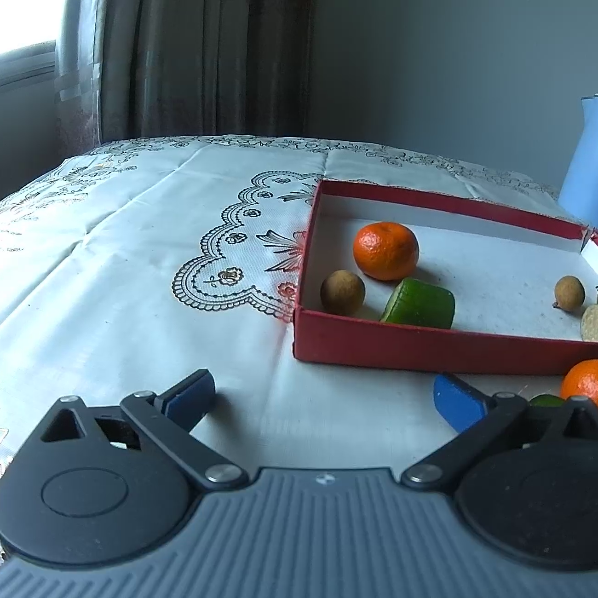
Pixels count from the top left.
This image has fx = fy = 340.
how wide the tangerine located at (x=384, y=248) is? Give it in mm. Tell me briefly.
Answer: I'd say 44 mm.
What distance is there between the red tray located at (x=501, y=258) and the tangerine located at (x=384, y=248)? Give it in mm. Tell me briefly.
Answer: I get 137 mm.
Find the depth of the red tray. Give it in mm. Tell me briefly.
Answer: Around 278 mm.
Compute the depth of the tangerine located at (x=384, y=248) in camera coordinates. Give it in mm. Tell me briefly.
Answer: 213 mm from the camera.
